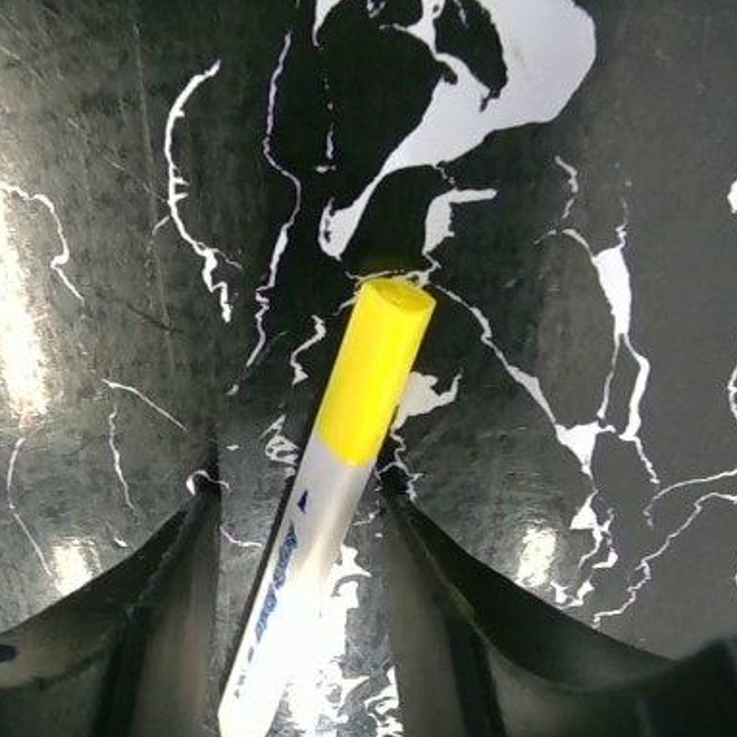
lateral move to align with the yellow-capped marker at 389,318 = 0.015 meters to the right
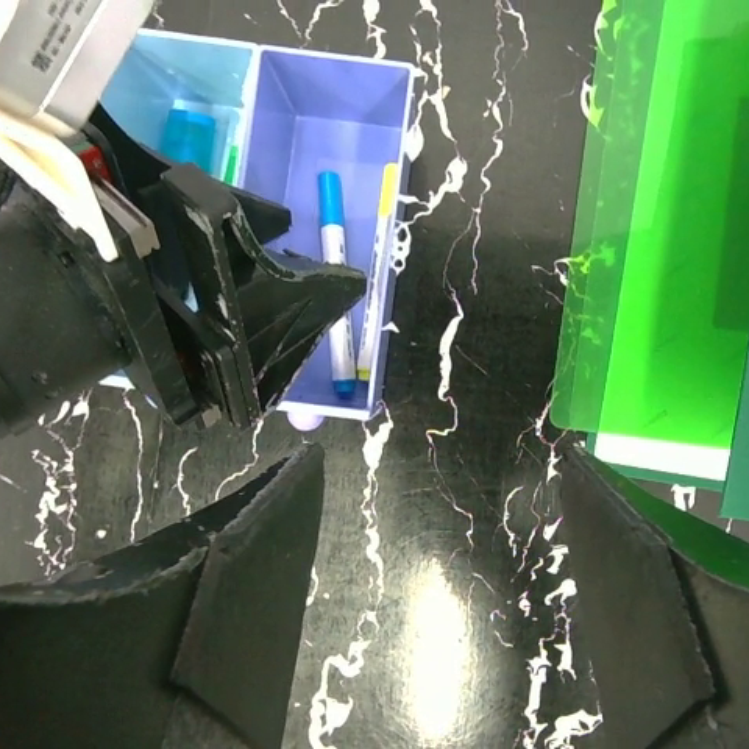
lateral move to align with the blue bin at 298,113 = 0.081 meters to the left
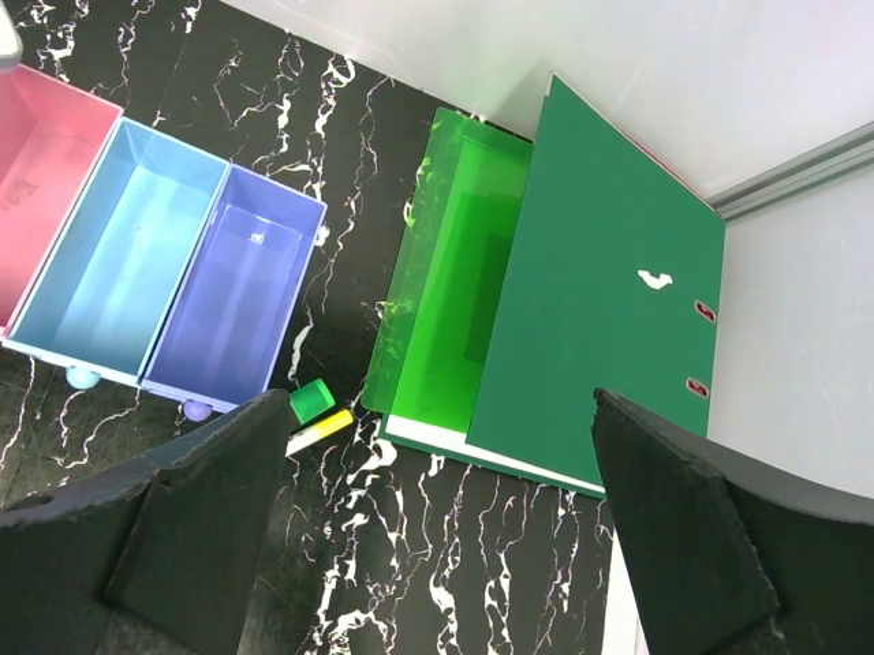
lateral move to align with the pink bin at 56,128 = 0.289 meters to the left
